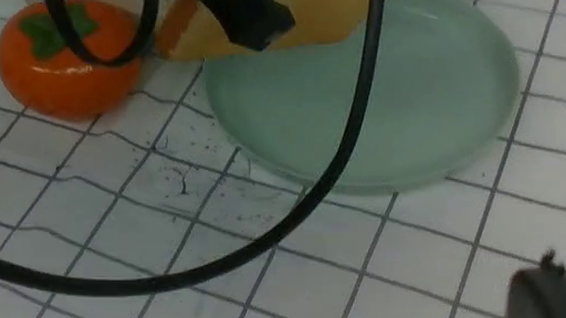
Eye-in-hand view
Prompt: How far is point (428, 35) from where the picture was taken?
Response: roughly 64.3 centimetres

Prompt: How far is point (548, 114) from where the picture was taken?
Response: roughly 59.9 centimetres

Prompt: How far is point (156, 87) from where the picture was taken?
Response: roughly 62.8 centimetres

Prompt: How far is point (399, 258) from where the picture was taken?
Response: roughly 53.4 centimetres

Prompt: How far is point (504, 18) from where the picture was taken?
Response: roughly 65.8 centimetres

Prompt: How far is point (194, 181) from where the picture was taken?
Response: roughly 57.5 centimetres

